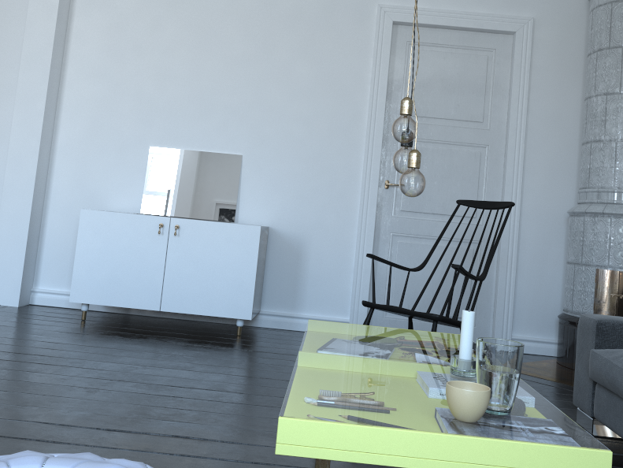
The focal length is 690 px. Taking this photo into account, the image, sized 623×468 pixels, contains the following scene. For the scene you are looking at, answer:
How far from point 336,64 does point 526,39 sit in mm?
1429

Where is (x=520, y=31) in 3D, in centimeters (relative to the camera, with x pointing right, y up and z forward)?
(156, 151, 504)

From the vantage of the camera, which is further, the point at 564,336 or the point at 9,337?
the point at 564,336

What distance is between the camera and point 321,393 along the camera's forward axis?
24.8 ft

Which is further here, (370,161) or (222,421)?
(370,161)

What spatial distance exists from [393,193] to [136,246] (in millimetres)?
1882

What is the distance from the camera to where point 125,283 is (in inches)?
181

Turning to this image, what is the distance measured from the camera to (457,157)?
5138 millimetres

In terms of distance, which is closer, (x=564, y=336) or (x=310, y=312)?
(x=564, y=336)

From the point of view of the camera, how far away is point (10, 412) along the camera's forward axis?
100.0 inches

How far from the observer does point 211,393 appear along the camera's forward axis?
3.08 meters

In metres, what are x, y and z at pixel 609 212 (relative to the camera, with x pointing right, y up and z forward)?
(1.91, 0.14, 4.42)

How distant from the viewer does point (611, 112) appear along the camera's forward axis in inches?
177

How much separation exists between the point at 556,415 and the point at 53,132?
6.48 m

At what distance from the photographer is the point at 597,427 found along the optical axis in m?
3.10

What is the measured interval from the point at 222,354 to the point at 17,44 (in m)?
2.99

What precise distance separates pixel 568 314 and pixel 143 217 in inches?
114

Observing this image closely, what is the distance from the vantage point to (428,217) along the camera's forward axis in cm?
516

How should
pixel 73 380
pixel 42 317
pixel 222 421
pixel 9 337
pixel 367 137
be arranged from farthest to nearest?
pixel 367 137 > pixel 42 317 > pixel 9 337 > pixel 73 380 > pixel 222 421

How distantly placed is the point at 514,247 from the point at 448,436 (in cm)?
397

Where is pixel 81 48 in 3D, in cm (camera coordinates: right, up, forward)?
(-175, 141, 518)

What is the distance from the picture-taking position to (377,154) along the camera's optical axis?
16.7 ft

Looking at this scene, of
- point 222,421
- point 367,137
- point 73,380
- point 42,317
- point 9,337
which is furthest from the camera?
point 367,137
